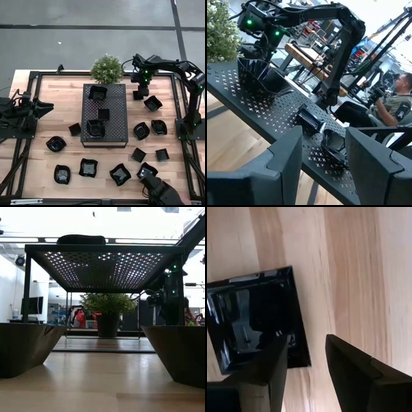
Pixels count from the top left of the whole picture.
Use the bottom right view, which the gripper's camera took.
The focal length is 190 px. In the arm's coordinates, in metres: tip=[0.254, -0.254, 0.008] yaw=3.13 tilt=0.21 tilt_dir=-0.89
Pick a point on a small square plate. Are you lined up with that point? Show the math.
Small square plate: at (250, 318)
Spot straight below the gripper: (310, 331)
Error right in the image: about -0.040 m
Error up in the image: about 0.010 m
Image right, in the arm's axes = (cos(yaw), sin(yaw)) = (cos(3.13), sin(3.13)) = (-1.000, 0.012)
Image up, in the arm's axes = (-sin(yaw), cos(yaw)) = (-0.012, -1.000)
Move = error right * image right + error up * image up = -0.040 * (-1.000, 0.012) + 0.010 * (-0.012, -1.000) = (0.040, -0.010) m
New position = tip + move = (0.254, -0.254) + (0.040, -0.010) = (0.294, -0.264) m
Length of the move = sqrt(0.040^2 + (-0.010)^2) = 0.041 m
Lined up (within 0.02 m)? 0.041 >= 0.02, so no
